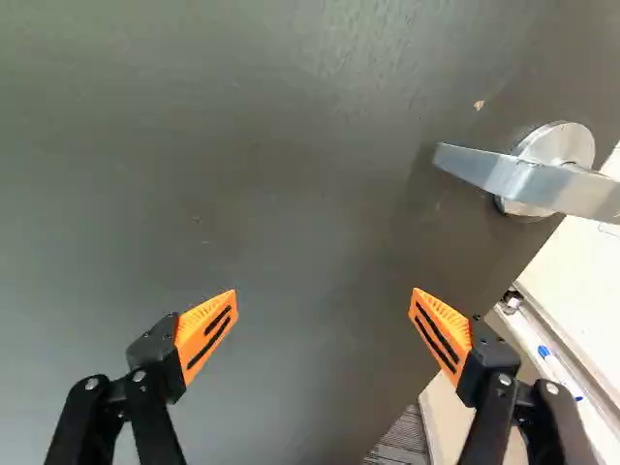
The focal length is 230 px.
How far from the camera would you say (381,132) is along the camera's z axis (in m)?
0.207

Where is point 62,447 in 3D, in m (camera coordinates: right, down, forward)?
(-0.089, 0.071, 0.074)

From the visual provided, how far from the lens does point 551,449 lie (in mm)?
79

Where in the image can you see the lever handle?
[538,184]

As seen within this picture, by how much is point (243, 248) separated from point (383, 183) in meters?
0.155

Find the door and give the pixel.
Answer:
[228,184]

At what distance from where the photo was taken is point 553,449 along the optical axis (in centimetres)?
7.8

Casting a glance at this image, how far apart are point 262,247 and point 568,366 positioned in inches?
26.54

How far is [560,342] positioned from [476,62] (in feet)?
2.054

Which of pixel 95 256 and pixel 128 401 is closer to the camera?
pixel 128 401

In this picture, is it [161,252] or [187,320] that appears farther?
[161,252]

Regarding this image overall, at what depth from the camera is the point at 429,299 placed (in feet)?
0.520

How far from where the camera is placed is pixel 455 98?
0.659ft

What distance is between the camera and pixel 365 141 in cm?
20.9

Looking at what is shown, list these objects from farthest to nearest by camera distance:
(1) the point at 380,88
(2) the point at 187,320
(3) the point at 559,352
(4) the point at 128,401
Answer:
(3) the point at 559,352, (1) the point at 380,88, (2) the point at 187,320, (4) the point at 128,401

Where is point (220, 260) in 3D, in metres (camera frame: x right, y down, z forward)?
(-0.101, 0.018, 0.239)

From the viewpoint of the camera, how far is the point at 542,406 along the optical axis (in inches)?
3.67

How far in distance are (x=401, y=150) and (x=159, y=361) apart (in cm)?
23.5

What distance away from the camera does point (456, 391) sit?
120 millimetres
